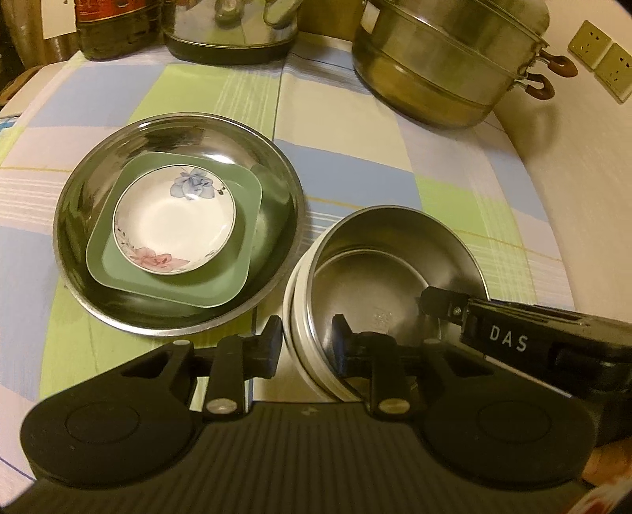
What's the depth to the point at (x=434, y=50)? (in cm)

Around 28 cm

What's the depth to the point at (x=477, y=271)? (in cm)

Around 16 cm

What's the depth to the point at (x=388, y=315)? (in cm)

Around 18 cm

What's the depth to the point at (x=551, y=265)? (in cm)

Around 33 cm

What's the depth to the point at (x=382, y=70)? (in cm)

Around 34 cm

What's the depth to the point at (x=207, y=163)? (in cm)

Around 26 cm

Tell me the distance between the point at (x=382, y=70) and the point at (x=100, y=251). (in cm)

Around 40 cm

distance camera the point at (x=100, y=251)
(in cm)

Around 20 cm

